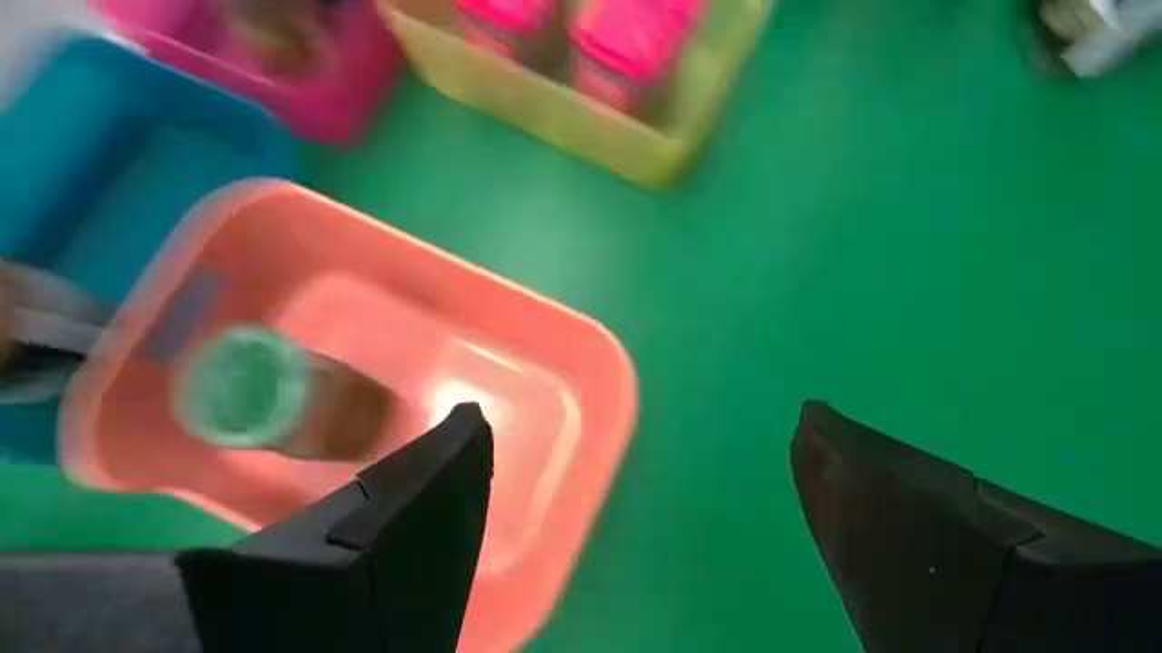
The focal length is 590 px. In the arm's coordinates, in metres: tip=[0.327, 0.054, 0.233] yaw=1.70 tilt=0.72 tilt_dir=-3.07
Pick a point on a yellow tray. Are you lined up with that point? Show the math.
Yellow tray: at (647, 153)
Going straight down, the gripper lands at: (594, 504)
Error right in the image: about 0.030 m
Error up in the image: about 0.185 m
Image right, in the arm's axes = (cos(yaw), sin(yaw)) = (cos(1.70), sin(1.70)) = (-0.129, 0.992)
Image up, in the arm's axes = (-sin(yaw), cos(yaw)) = (-0.992, -0.129)
Move = error right * image right + error up * image up = 0.030 * (-0.129, 0.992) + 0.185 * (-0.992, -0.129) = (-0.187, 0.006) m
New position = tip + move = (0.327, 0.054) + (-0.187, 0.006) = (0.140, 0.060) m
Distance to move = sqrt((-0.187)^2 + 0.006^2) = 0.187 m
Lined up (within 0.02 m)? 0.187 >= 0.02, so no
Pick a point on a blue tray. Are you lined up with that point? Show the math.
Blue tray: at (128, 136)
Going straight down, the gripper lands at: (594, 504)
Error right in the image: about -0.265 m
Error up in the image: about 0.205 m
Image right, in the arm's axes = (cos(yaw), sin(yaw)) = (cos(1.70), sin(1.70)) = (-0.129, 0.992)
Image up, in the arm's axes = (-sin(yaw), cos(yaw)) = (-0.992, -0.129)
Move = error right * image right + error up * image up = -0.265 * (-0.129, 0.992) + 0.205 * (-0.992, -0.129) = (-0.169, -0.289) m
New position = tip + move = (0.327, 0.054) + (-0.169, -0.289) = (0.158, -0.235) m
Distance to move = sqrt((-0.169)^2 + (-0.289)^2) = 0.335 m
Lined up (within 0.02 m)? 0.335 >= 0.02, so no
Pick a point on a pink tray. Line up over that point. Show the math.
Pink tray: at (276, 260)
Going straight down, the gripper lands at: (594, 504)
Error right in the image: about -0.157 m
Error up in the image: about 0.118 m
Image right, in the arm's axes = (cos(yaw), sin(yaw)) = (cos(1.70), sin(1.70)) = (-0.129, 0.992)
Image up, in the arm's axes = (-sin(yaw), cos(yaw)) = (-0.992, -0.129)
Move = error right * image right + error up * image up = -0.157 * (-0.129, 0.992) + 0.118 * (-0.992, -0.129) = (-0.097, -0.171) m
New position = tip + move = (0.327, 0.054) + (-0.097, -0.171) = (0.230, -0.117) m
Distance to move = sqrt((-0.097)^2 + (-0.171)^2) = 0.197 m
Already lined up (within 0.02 m)? 0.197 >= 0.02, so no
